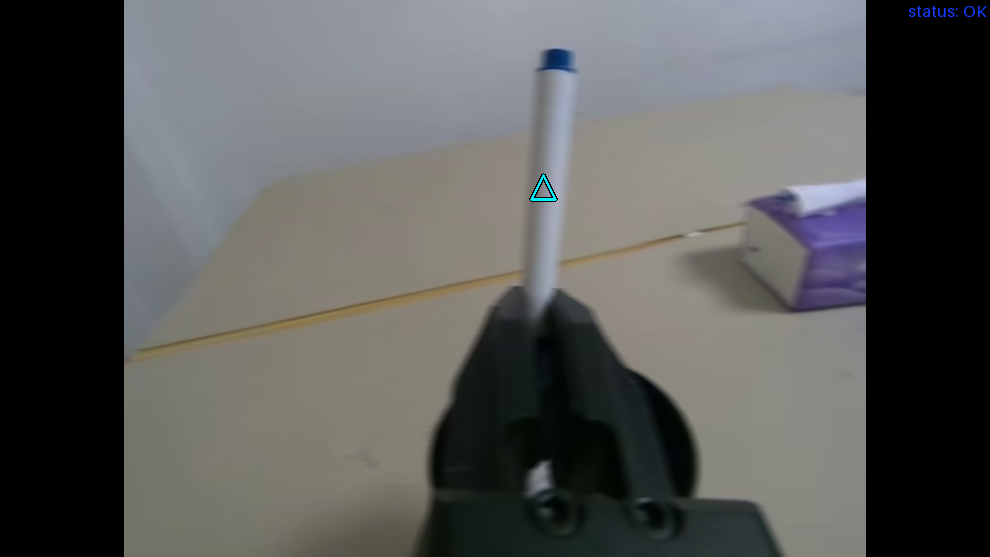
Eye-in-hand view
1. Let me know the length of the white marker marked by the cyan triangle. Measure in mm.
68 mm
